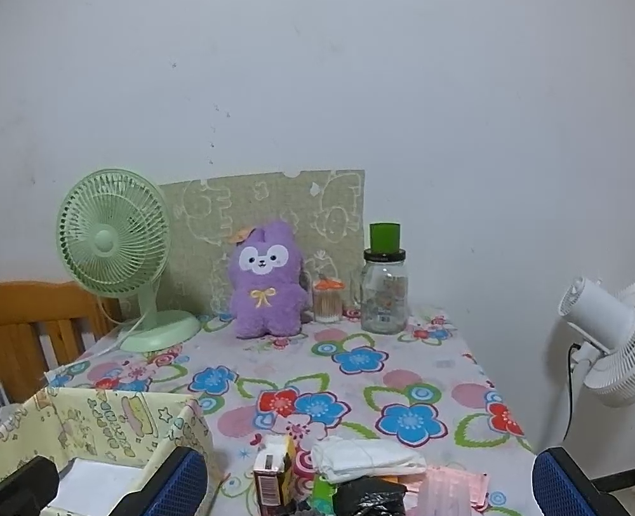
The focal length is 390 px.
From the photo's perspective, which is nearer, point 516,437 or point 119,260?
point 516,437

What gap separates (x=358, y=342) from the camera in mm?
628

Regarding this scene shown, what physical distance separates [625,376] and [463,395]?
37.6cm

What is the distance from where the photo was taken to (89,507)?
0.268 m

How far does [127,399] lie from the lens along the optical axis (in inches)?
12.16

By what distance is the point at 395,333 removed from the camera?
2.142 ft

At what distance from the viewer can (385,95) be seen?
712 mm

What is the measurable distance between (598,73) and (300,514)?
3.217 ft

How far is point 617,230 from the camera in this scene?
718mm

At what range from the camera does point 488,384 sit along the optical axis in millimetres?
465

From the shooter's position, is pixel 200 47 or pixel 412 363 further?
pixel 200 47

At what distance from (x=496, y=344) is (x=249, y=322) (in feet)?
1.765

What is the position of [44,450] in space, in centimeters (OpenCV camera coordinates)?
(-28.9, 17.2, 29.1)

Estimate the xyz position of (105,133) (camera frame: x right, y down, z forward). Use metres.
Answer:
(-0.472, -0.296, 0.751)

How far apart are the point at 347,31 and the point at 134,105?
1.493 ft

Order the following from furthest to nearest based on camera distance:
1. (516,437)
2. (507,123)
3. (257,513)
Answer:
(507,123) > (516,437) > (257,513)

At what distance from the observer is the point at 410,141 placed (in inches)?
28.59

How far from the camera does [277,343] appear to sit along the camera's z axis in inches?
25.24

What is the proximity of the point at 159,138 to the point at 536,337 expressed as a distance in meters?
0.936

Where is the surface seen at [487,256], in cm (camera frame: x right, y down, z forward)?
(34.9, -1.2, 75.8)

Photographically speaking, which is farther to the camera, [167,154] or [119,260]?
[167,154]

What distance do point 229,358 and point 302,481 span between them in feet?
0.999

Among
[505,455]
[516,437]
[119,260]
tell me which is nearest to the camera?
[505,455]
